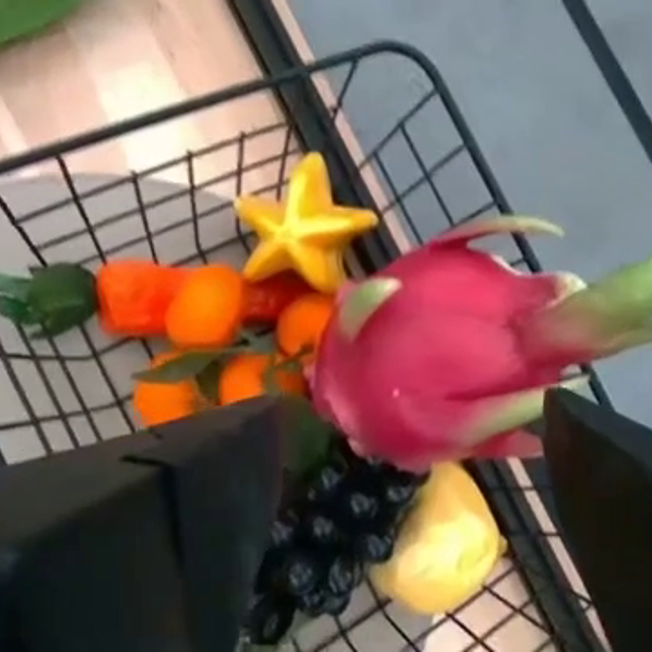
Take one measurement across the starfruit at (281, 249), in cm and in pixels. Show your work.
True span ≈ 5.2 cm
Opposite edges: (249, 280), (333, 201)
Span in pixels = √((333 - 249)² + (280 - 201)²) = 115 px
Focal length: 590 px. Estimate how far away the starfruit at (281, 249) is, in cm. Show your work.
Distance = focal length × true span / span in pixels = 590 × 5.2 / 115 = 26.7 cm
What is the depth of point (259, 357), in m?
0.27
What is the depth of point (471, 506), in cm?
25.5
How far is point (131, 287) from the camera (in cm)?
26.9
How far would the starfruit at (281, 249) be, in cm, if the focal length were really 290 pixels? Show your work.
Distance = focal length × true span / span in pixels = 290 × 5.2 / 115 = 13.1 cm
